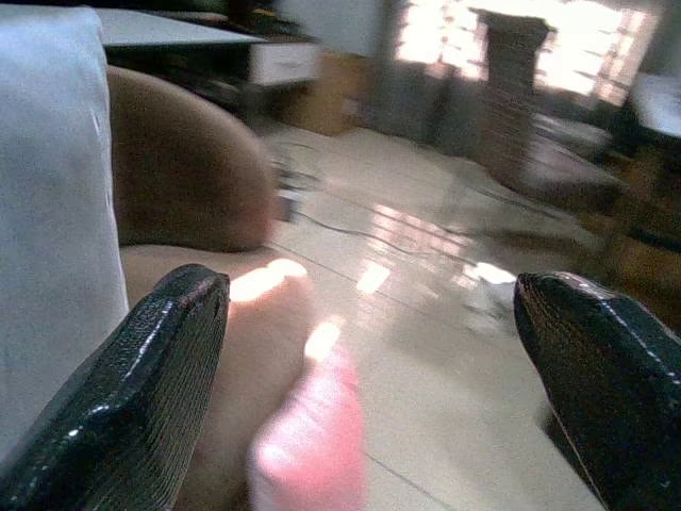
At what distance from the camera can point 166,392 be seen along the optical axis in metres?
0.07

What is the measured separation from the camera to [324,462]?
1.884 feet

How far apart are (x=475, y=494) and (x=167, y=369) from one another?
1.00 m

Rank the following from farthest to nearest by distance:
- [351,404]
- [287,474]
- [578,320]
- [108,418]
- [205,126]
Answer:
[205,126]
[351,404]
[287,474]
[578,320]
[108,418]

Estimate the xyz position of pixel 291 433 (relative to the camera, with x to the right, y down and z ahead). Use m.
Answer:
(-0.064, 0.243, 0.592)

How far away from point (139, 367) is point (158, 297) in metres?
0.02

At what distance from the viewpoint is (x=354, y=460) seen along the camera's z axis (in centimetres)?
63.1

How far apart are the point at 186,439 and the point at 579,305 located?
74 millimetres

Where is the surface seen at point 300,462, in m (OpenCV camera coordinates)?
(-0.048, 0.264, 0.554)

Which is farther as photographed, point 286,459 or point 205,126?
point 205,126

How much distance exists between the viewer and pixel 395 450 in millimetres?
954

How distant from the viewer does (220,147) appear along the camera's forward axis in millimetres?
836

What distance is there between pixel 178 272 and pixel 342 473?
58.8cm

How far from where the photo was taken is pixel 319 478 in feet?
1.84

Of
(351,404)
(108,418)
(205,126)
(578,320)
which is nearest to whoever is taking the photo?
(108,418)

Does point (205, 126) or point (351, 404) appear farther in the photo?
point (205, 126)

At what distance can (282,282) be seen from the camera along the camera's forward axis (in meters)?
0.82

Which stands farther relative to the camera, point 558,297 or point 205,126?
point 205,126

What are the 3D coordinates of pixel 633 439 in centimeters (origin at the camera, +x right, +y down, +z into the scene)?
(4.5, 2.8, 6.7)

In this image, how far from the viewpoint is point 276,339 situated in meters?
0.69

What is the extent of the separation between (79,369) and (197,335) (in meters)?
0.02

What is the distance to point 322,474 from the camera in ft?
1.86

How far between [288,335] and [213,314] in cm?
63.5
